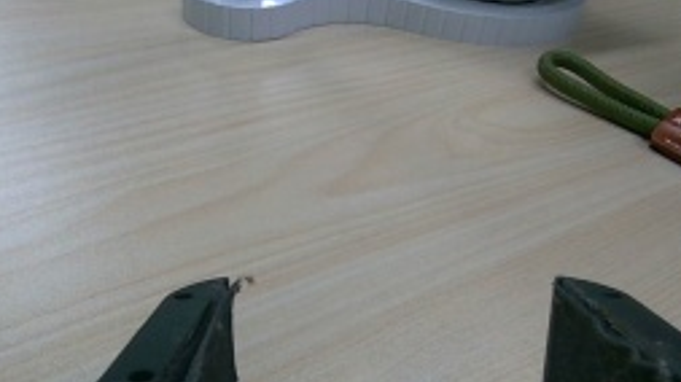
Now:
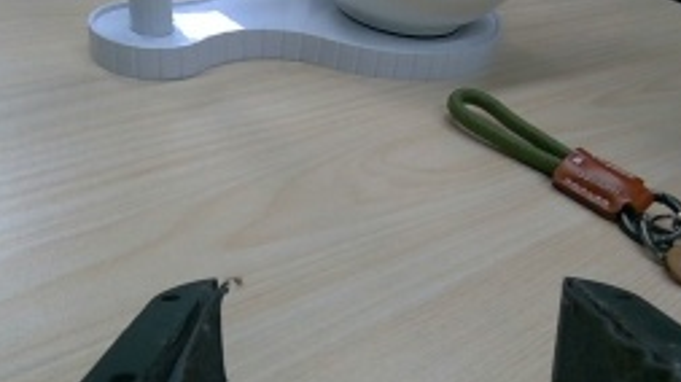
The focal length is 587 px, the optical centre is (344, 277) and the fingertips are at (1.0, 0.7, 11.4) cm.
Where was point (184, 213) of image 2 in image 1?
[282, 162]
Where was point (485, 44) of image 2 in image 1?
[572, 10]
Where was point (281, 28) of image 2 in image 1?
out of view
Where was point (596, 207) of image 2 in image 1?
out of view
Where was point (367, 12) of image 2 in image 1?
out of view
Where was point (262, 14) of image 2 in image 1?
out of view
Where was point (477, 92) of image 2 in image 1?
[568, 55]
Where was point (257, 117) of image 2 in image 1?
[347, 75]
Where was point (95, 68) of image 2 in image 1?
[187, 29]
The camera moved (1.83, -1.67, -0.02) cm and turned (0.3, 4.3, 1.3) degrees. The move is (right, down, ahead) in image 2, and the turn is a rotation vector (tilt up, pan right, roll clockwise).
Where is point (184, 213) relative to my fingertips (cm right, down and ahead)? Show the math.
Match in image 1: (282, 162)
Lens distortion: small
Without the rotation = (282, 162) rotated by (-0.3, -4.3, -1.3) degrees = (235, 166)
Disparity in x = 235 - 184 = 51 px
Pixels from centre = 235 - 344 = -109 px
Depth = (focal length * move right - pixels from centre * move ahead) / disparity = (587 * 1.83 - (-109) * (-0.02)) / 51 = (1074.21 - 2.18) / 51 = 1072.03 / 51 = 21.0 cm
Right of the camera = (x - centre x) * depth / focal length = (184 - 344) * 21.0 / 587 = -5.7 cm
Down from the camera = (y - centre y) * depth / focal length = (213 - 277) * 21.0 / 587 = -2.3 cm
From the fingertips = (right, down, depth) - fingertips = (-5.7, -2.3, 21.0) - (1.0, 0.7, 11.4) = (-6.7, -3.0, 9.6) cm
Between the fingers? no
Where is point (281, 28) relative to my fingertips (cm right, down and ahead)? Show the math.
Match in image 1: out of view, so can't triangulate
Depth ≈ 29.9 cm
Right of the camera = (x - centre x) * depth / focal length = (281 - 344) * 29.9 / 587 = -3.2 cm
Down from the camera = (y - centre y) * depth / focal length = (28 - 277) * 29.9 / 587 = -12.7 cm
From the fingertips = (right, down, depth) - fingertips = (-3.2, -12.7, 29.9) - (1.0, 0.7, 11.4) = (-4.2, -13.4, 18.5) cm
Between the fingers? no
